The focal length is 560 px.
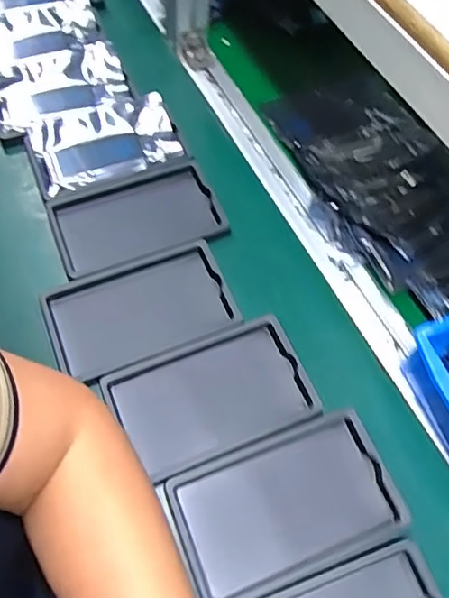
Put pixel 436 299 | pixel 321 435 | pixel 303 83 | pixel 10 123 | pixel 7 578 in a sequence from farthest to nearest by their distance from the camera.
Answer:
pixel 303 83 → pixel 10 123 → pixel 436 299 → pixel 321 435 → pixel 7 578

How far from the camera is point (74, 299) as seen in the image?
19.66 inches

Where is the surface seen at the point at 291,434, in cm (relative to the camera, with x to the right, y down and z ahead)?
(5.1, 10.4, 45.1)

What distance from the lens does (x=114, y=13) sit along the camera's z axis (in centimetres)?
67.3

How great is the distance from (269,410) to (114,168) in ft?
0.931

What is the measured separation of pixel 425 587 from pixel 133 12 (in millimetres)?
663

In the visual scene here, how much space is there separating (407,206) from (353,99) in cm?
19.7

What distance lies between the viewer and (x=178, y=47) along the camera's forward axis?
644mm

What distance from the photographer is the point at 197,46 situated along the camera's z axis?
0.636 m

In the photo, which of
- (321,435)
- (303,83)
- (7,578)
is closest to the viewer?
(7,578)

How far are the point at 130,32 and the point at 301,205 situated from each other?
13.44 inches

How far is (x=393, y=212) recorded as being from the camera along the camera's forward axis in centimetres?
53.1

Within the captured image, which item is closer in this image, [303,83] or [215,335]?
[215,335]

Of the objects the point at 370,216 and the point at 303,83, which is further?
the point at 303,83

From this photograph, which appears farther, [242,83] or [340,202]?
[242,83]

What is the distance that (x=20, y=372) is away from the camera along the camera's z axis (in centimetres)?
32.4

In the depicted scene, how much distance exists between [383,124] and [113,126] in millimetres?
288

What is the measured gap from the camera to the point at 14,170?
1.796 feet

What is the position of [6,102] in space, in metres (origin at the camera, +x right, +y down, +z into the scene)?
(-0.241, -0.218, 0.591)

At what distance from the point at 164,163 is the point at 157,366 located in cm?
21.5

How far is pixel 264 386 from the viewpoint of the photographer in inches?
19.19

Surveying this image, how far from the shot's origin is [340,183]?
555mm

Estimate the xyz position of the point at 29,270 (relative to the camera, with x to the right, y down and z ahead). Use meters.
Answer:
(-0.195, -0.029, 0.545)
